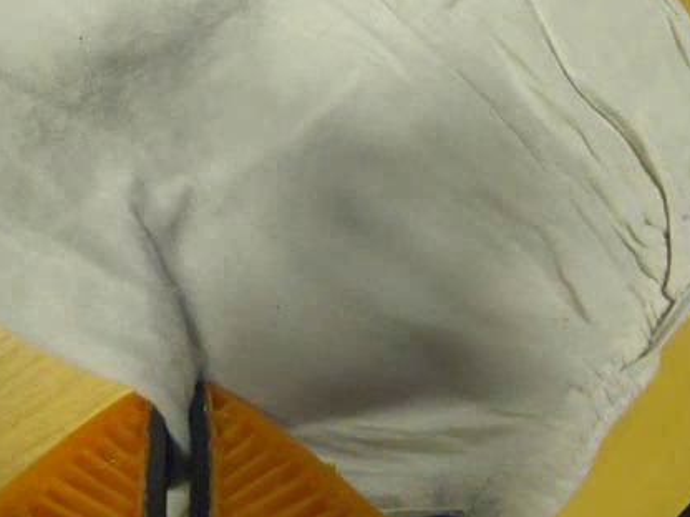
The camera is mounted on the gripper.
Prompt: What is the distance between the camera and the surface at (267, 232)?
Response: Around 149 mm.

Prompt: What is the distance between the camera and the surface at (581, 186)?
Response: Around 187 mm.

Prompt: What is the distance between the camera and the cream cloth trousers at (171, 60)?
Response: Around 140 mm.

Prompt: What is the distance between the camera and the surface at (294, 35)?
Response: Around 153 mm.

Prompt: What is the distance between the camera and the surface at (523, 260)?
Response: Around 176 mm.

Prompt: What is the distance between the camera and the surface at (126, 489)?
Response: Around 94 mm.

